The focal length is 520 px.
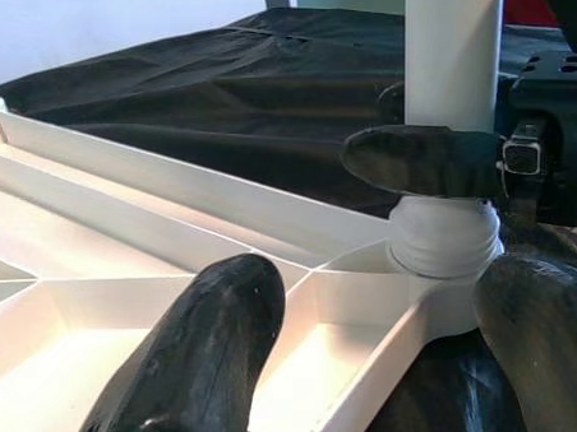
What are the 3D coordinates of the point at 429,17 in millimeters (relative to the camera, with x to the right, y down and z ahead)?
(49, -70, 180)

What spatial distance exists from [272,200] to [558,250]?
6.09 inches

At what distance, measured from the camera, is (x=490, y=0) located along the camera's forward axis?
6.89 inches

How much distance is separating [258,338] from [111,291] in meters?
0.17

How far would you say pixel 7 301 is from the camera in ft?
0.77

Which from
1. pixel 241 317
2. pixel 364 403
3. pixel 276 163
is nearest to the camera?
pixel 241 317

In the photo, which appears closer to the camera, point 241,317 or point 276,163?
point 241,317

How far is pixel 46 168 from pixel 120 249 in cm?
13.7

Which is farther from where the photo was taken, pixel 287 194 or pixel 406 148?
pixel 287 194

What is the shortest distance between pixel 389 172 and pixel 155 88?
40.9 centimetres

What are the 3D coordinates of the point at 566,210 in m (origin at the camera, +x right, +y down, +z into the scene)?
(0.099, -0.002, 0.176)

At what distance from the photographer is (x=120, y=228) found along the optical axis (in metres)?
0.31

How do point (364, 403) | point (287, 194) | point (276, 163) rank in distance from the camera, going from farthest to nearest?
point (276, 163)
point (287, 194)
point (364, 403)

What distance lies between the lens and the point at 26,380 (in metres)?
0.23

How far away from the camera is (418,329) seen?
203mm

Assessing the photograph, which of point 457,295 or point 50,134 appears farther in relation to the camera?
point 50,134

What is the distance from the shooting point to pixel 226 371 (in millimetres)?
70

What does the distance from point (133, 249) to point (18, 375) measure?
96 mm

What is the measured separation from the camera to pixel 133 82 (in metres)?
0.57

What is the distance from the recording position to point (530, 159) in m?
0.17

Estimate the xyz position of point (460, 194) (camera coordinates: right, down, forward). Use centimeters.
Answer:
(6.2, -0.8, 18.1)

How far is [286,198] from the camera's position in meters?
0.28

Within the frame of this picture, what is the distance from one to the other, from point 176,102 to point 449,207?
0.34m
